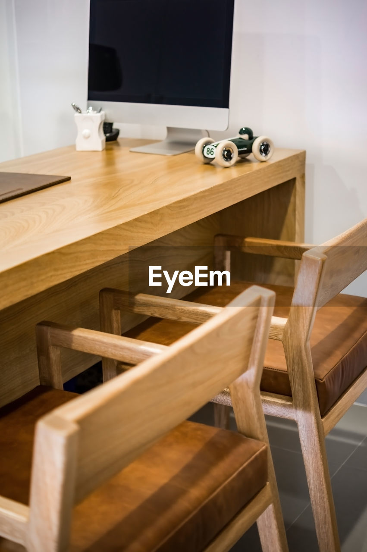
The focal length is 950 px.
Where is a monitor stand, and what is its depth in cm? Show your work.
Position in the image: (174, 142)
Edge pixels: (130, 151), (208, 133)
Apparent size = √((208 − 130)² + (151 − 133)²) = 80 px
Actual size ≈ 20.0 cm
Depth = focal length × actual size ÷ apparent size = 950 × 20.0 ÷ 80 = 237.5 cm
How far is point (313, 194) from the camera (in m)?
2.455
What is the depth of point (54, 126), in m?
2.823
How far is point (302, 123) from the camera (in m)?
2.411
